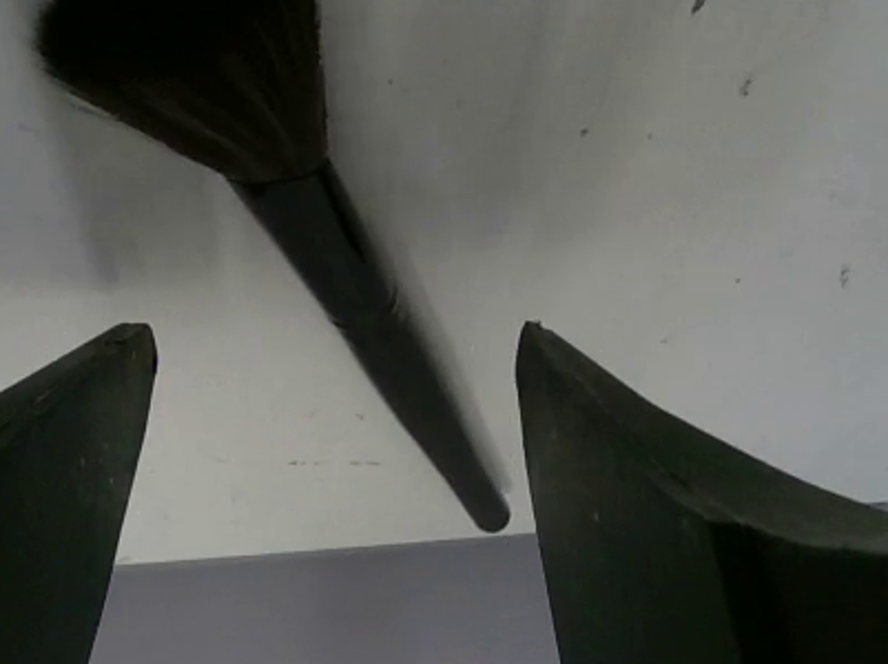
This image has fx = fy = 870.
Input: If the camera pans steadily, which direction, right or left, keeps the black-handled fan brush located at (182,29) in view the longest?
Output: Left
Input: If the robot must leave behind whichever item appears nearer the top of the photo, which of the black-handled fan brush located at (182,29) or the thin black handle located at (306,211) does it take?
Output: The thin black handle
